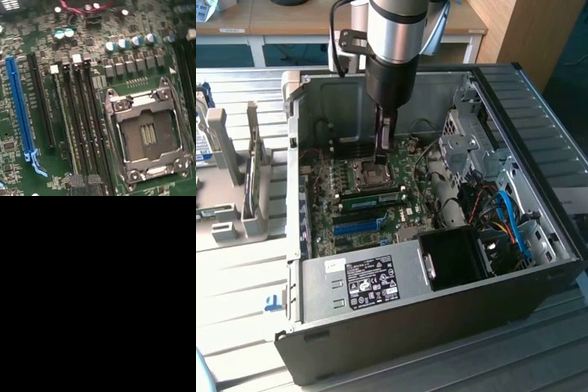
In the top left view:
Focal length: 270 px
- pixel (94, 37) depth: 27 cm
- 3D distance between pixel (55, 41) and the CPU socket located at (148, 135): 13 cm
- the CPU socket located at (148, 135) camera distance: 28 cm
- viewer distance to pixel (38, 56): 26 cm
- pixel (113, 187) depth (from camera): 27 cm
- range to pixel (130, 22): 27 cm
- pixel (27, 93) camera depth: 26 cm
